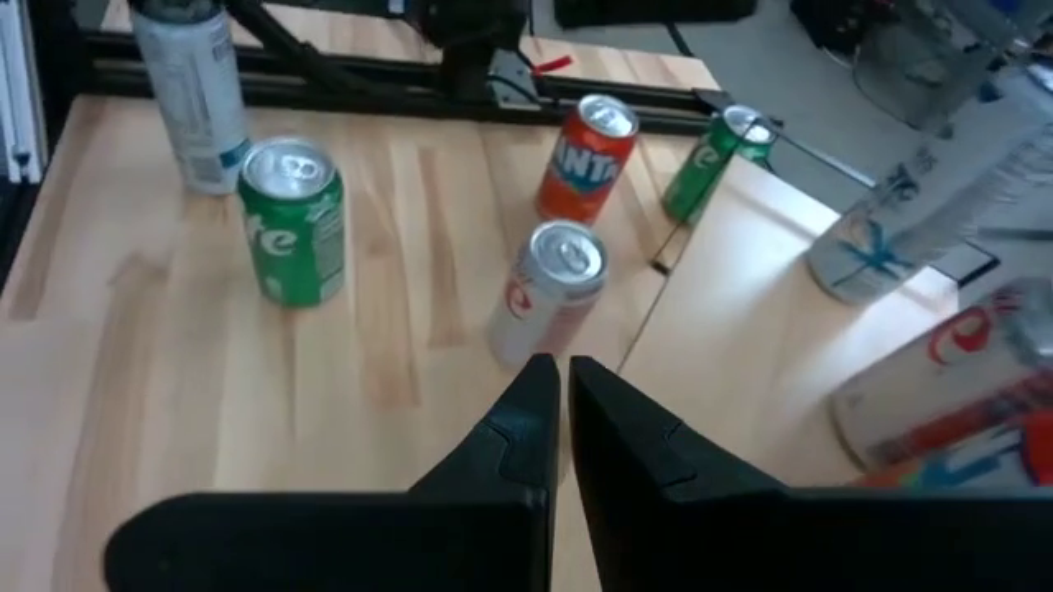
[request] Direction check: does moving the green can located at <290, 183> to the red can located at <598, 137> mean going left or right in the image?
[reply] Right.
[request] The Diet Coke can located at <556, 278>: which way does the green can located at <290, 183> have to move to get there, right or left?
[reply] Right.
[request] Image-space vertical direction needed to move the red can located at <598, 137> onto the Diet Coke can located at <556, 278>: up or down?
[reply] Down.
[request] Should the green can located at <290, 183> go down or up in the frame in order to reach the Diet Coke can located at <556, 278>?
[reply] Down.
[request] Quick check: is the Diet Coke can located at <556, 278> narrow enough for fingers that open to 36 mm?
[reply] No.
